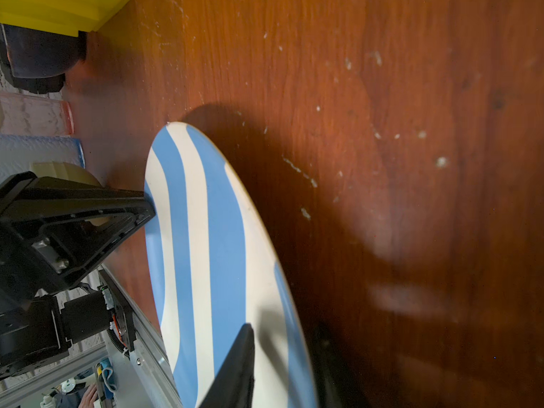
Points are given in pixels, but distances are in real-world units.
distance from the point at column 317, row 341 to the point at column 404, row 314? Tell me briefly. About 3.2 cm apart.
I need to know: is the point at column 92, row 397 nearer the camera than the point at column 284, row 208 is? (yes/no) no
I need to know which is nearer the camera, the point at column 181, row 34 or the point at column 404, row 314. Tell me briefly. The point at column 404, row 314, it seems.
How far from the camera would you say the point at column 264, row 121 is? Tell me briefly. 9.9 cm or so.
